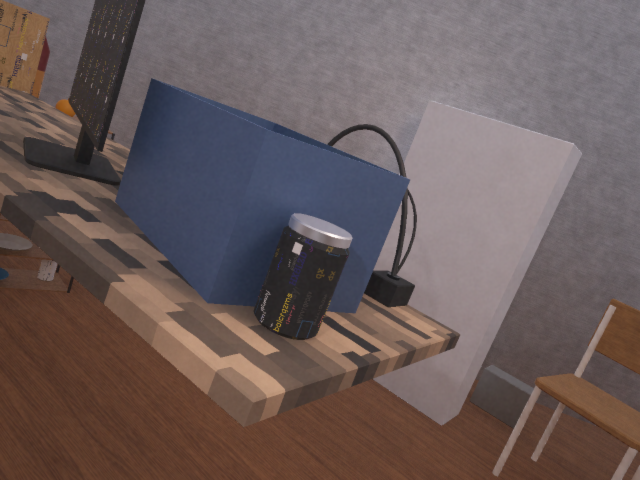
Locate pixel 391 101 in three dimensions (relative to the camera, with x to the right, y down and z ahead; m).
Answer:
(0.407, -0.788, 2.979)

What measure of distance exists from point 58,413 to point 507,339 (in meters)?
2.499

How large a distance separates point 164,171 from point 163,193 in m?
0.034

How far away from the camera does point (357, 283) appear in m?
0.783

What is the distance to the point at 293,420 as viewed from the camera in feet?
6.745

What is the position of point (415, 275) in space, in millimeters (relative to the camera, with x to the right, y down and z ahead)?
(469, 174, 2571)

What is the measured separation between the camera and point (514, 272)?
2.321m

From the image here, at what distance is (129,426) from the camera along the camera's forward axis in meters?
1.675

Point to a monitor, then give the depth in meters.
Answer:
[94,93], 0.954 meters

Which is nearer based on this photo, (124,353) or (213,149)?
(213,149)

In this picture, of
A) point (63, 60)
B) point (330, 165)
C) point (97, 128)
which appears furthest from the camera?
point (63, 60)

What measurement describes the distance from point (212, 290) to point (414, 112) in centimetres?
256.5

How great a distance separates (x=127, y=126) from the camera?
3122 mm

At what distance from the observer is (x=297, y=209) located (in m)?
0.662

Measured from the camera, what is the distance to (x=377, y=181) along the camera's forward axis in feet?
2.381

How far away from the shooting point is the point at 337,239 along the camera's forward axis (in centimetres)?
60.1

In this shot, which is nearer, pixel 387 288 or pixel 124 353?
pixel 387 288

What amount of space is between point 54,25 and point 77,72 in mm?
2247
